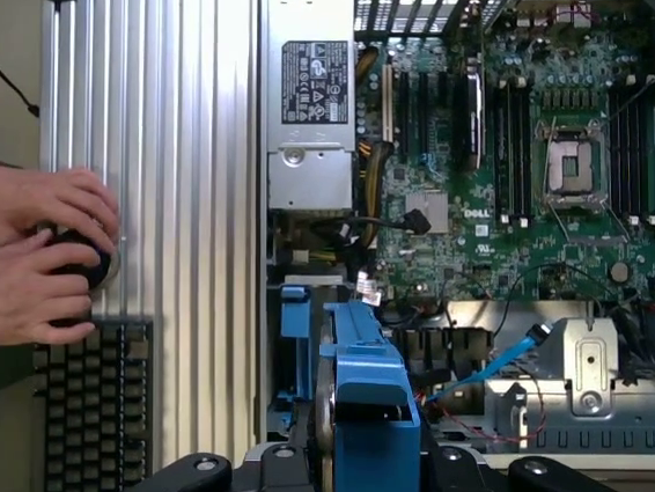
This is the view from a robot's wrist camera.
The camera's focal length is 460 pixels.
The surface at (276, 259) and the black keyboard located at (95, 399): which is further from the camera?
black keyboard located at (95, 399)
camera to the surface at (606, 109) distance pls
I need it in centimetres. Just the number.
49.4
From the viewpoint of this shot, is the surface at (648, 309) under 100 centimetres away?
Yes
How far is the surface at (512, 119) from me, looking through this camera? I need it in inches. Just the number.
19.1
